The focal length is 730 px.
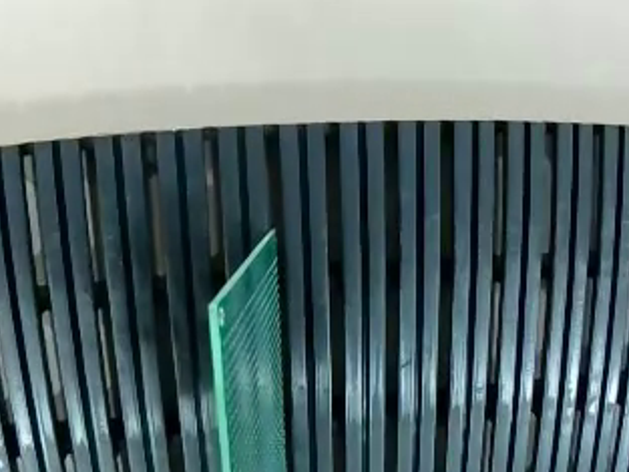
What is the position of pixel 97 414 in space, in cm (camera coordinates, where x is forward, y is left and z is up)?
(19.1, 6.1, -4.9)

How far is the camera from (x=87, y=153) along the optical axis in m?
0.183

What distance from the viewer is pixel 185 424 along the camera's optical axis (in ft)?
0.643

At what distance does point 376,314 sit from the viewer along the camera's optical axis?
200mm

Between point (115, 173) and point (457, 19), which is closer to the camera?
point (115, 173)

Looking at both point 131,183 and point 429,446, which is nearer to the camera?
point 131,183

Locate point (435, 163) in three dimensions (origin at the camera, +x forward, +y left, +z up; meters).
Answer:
(0.194, -0.033, 0.020)

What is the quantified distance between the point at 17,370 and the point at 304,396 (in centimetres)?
8.2

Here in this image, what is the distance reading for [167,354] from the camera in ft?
0.640

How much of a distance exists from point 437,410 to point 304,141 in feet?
0.297

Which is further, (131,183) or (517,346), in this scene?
(517,346)

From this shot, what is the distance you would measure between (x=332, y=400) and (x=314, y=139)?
0.075 meters

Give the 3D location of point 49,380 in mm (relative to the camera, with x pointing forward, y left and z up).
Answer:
(189, 74, -39)

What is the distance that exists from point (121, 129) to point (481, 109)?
10.7 cm

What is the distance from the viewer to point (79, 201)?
7.11 inches

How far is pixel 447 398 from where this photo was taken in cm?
20.9

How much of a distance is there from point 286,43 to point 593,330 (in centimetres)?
12.7

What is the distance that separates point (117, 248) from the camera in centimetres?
18.4

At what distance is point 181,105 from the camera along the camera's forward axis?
0.663 feet

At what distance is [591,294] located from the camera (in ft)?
0.692
